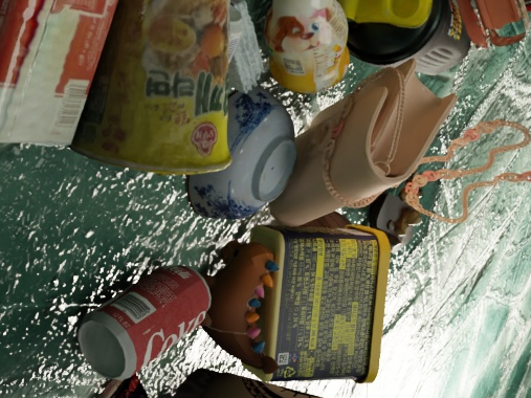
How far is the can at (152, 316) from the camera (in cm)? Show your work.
Edges: (85, 359), (206, 281)
Actual size ≈ 10.5 cm
Size in the image = √((206 - 85)² + (359 - 281)²) = 144 px
Focal length ≈ 960 px
Depth = focal length × actual size / size in the image = 960 × 10.5 / 144 = 70.0 cm
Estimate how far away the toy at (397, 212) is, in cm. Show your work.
Edges: (380, 194), (409, 241)
Actual size ≈ 6.1 cm
Size in the image = √((409 - 380)² + (241 - 194)²) = 55 px
Depth = focal length × actual size / size in the image = 960 × 6.1 / 55 = 106.5 cm
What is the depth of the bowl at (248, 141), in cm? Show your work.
Edges: (267, 91), (202, 216)
Actual size ≈ 11.0 cm
Size in the image = √((267 - 202)² + (216 - 91)²) = 141 px
Depth = focal length × actual size / size in the image = 960 × 11.0 / 141 = 74.9 cm
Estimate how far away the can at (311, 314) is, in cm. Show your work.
Edges: (319, 227), (319, 380)
Actual size ≈ 13.3 cm
Size in the image = 380 - 227 = 153 px
Depth = focal length × actual size / size in the image = 960 × 13.3 / 153 = 83.5 cm
